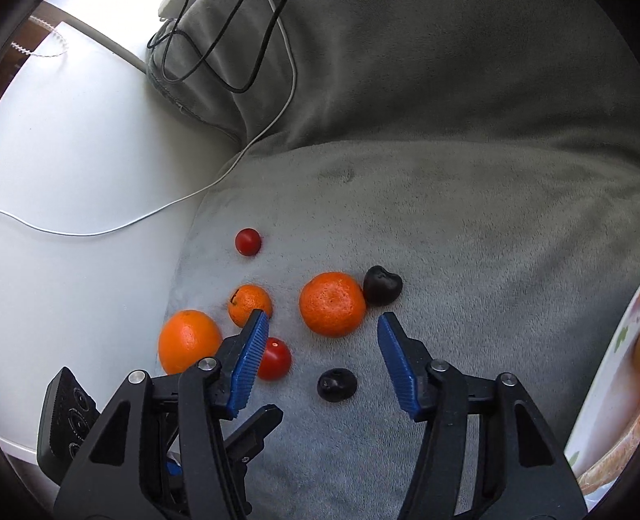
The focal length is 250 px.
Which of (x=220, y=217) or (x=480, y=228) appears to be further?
(x=220, y=217)

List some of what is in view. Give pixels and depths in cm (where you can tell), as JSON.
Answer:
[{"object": "larger mandarin", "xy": [332, 302], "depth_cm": 14.2}, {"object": "flowered plate", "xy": [614, 361]}]

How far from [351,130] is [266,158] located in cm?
10.6

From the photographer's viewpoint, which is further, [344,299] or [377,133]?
[377,133]

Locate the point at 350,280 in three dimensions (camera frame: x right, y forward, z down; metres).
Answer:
(0.019, 0.151, 0.013)

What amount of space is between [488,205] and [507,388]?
0.115 meters

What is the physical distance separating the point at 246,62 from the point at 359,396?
290 millimetres

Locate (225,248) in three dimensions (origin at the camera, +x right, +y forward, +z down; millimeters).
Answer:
(-104, 261, -12)

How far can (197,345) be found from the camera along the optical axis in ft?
0.625

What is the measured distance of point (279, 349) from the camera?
0.168 meters

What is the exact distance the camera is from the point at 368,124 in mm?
205

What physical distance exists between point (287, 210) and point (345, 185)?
6.0 cm

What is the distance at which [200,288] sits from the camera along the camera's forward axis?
26.5 centimetres

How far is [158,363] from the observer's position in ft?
0.961

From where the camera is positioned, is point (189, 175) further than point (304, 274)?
Yes

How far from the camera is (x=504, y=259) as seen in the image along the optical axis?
11.6 cm

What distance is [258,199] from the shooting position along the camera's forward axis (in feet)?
0.834

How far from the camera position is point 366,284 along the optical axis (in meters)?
0.147
